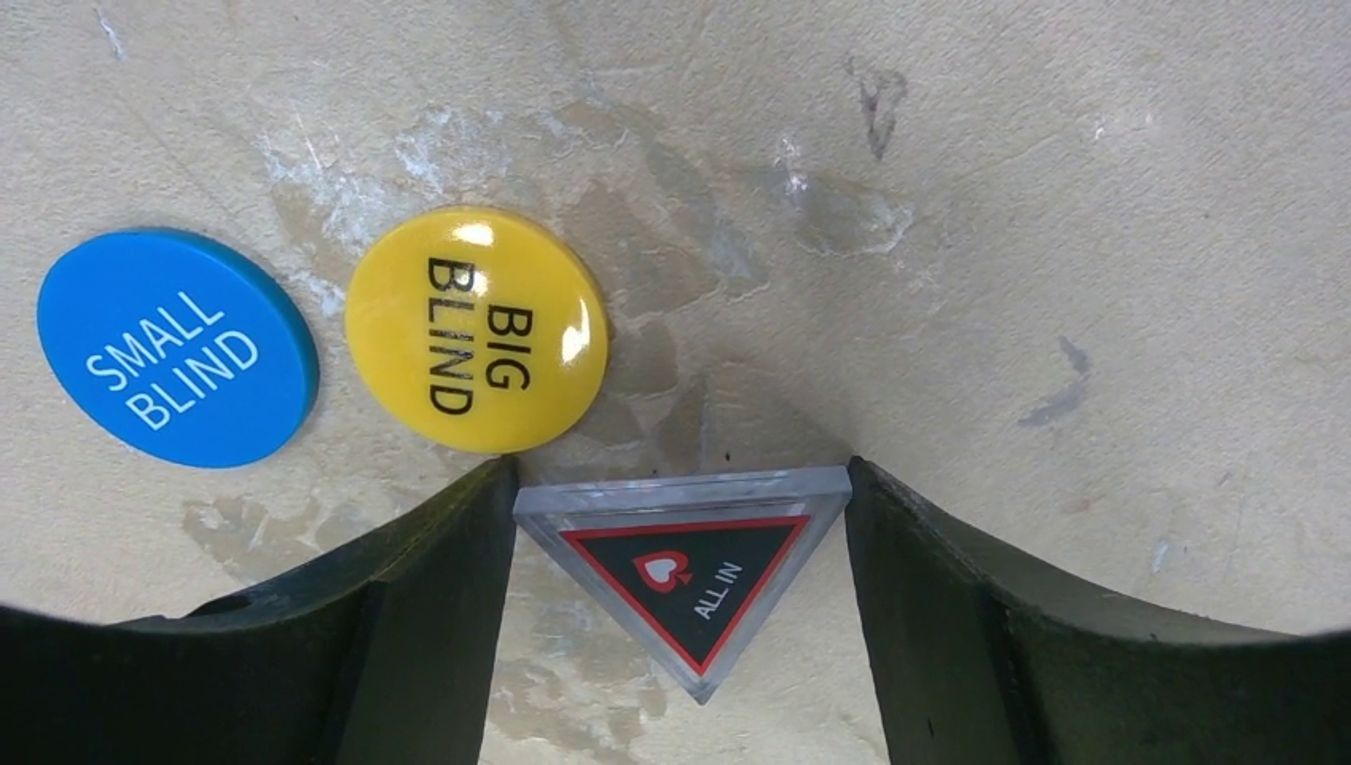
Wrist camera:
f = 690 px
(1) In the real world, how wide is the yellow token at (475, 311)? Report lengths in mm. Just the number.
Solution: 50
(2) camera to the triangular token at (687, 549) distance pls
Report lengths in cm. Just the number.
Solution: 15.1
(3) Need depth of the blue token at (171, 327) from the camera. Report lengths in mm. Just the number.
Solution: 130
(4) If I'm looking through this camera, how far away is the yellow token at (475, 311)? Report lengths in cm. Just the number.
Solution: 12.9
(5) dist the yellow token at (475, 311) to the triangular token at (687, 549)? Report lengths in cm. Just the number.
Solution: 6.7
